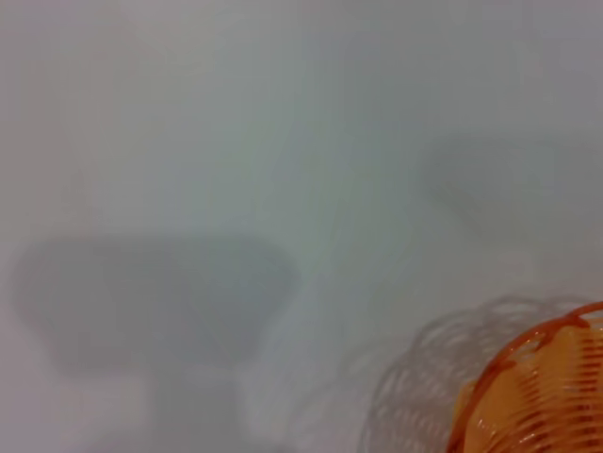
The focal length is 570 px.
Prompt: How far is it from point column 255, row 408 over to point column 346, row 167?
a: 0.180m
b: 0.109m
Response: b

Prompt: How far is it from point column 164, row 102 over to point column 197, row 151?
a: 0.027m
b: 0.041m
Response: a

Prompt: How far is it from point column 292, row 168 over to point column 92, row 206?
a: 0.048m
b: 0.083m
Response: b

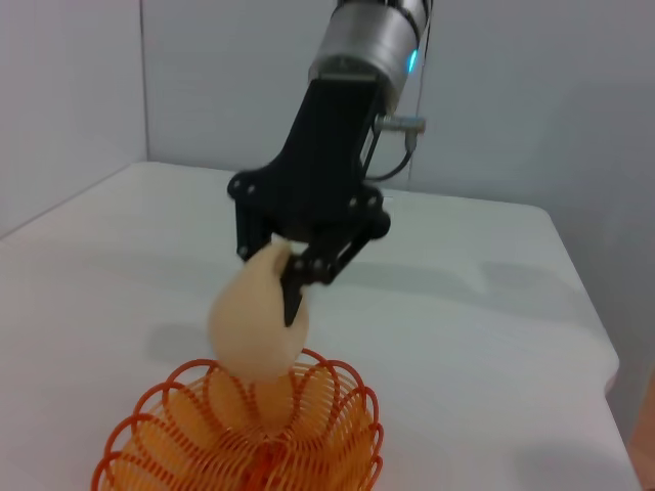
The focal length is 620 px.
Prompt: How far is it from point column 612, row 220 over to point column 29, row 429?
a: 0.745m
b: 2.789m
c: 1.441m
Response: a

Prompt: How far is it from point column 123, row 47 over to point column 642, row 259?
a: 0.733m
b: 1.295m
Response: a

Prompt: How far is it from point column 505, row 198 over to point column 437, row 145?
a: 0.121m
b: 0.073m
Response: a

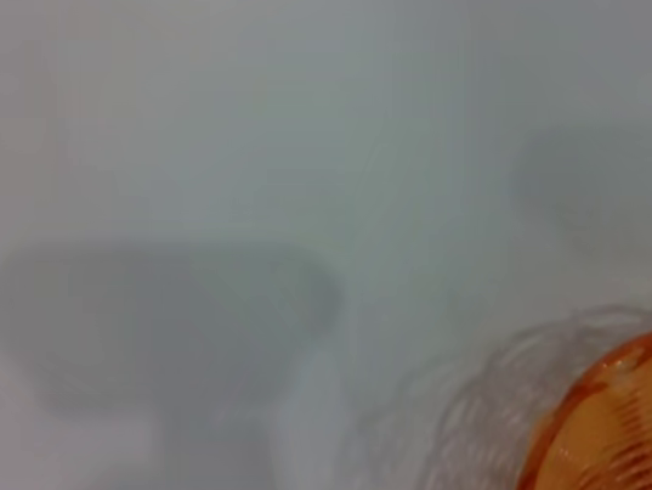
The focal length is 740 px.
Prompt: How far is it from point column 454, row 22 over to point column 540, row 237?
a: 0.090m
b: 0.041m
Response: a

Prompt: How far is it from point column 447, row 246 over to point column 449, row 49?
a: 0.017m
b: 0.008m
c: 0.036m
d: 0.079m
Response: d

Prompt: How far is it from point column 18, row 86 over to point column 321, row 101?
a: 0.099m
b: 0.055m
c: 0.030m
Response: a

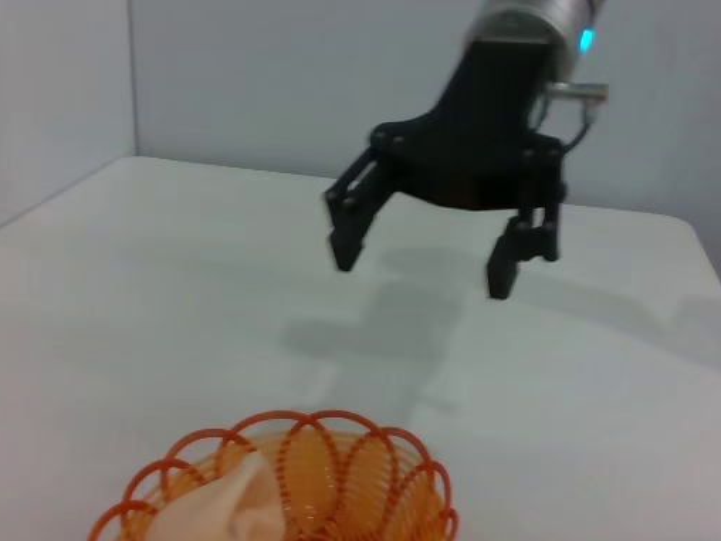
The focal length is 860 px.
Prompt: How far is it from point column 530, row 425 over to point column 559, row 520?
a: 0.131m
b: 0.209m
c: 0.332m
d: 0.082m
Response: d

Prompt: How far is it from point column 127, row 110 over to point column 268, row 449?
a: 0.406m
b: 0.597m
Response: b

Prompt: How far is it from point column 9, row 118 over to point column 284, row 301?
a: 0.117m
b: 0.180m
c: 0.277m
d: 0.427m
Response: c

